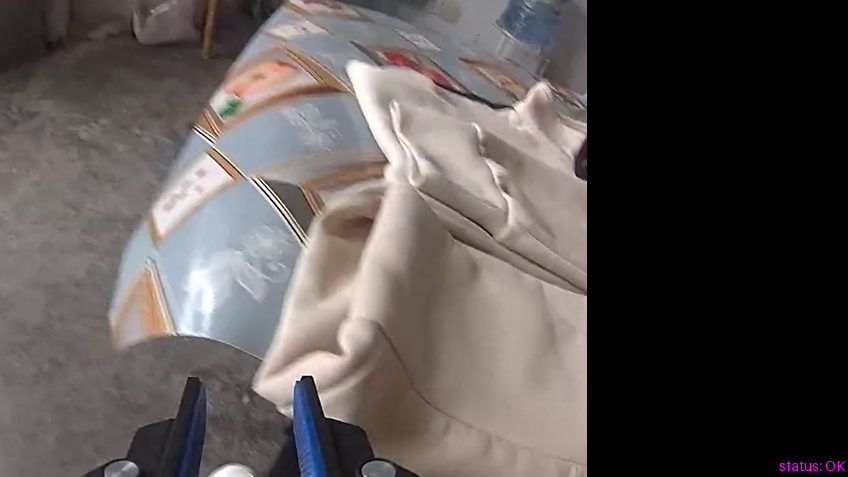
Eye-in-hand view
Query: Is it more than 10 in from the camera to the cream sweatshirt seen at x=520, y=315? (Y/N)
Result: N
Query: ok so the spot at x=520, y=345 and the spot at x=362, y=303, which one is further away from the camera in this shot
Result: spot at x=520, y=345
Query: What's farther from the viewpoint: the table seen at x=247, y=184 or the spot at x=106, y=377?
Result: spot at x=106, y=377
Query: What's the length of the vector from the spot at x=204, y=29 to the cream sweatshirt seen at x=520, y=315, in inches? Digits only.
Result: 56.1
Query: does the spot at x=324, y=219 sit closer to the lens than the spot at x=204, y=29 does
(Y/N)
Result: Y
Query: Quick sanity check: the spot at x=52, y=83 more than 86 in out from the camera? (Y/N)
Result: N
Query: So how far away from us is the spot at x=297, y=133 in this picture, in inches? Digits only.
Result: 11.6
